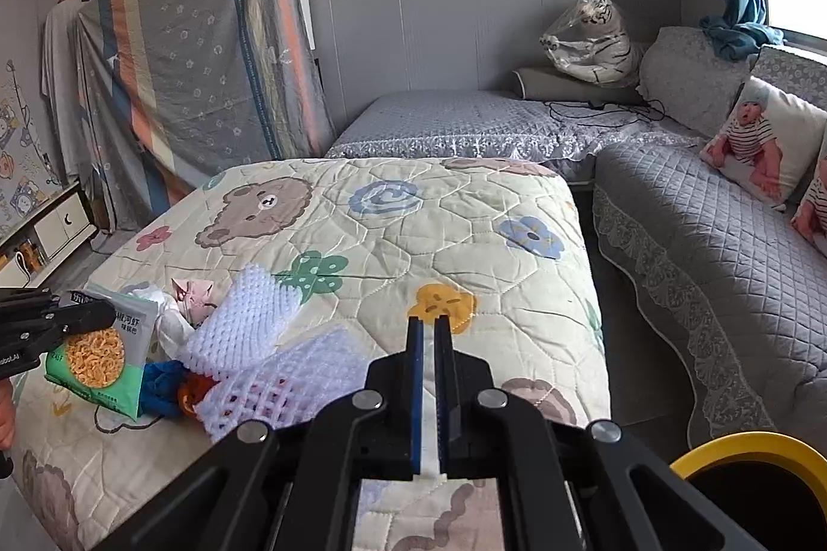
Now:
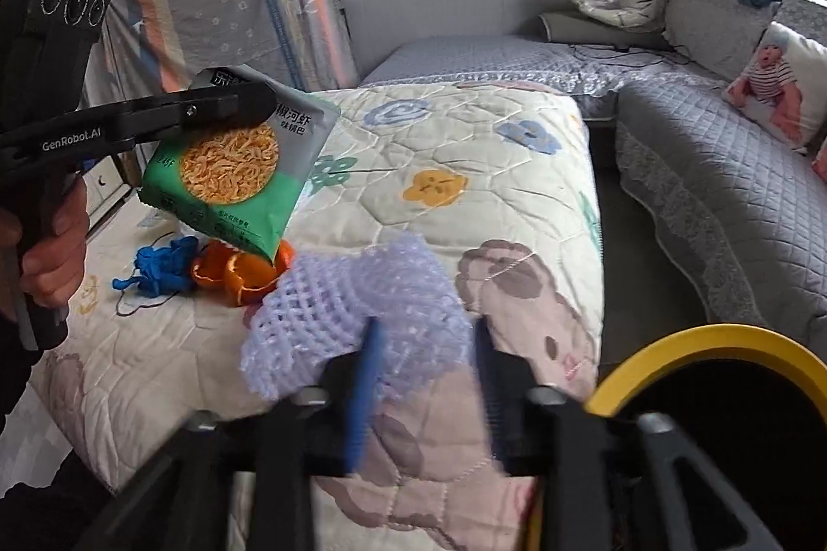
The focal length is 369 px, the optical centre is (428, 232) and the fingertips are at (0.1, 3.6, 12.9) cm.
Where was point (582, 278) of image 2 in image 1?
[596, 402]
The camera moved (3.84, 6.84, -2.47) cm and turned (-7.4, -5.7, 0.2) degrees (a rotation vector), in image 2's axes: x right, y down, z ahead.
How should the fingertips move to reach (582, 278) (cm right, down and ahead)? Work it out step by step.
In image 1: (596, 402)
Lens distortion: too large to triangulate
Depth by eye ~ 29.0 cm
Right of the camera ~ 13.0 cm
Down from the camera ~ 3.9 cm
Offset = (right, down, depth) - fingertips = (13.0, 3.9, 29.0) - (0.1, 3.6, 12.9) = (12.9, 0.3, 16.1) cm
Is that point where the fingertips would close? no
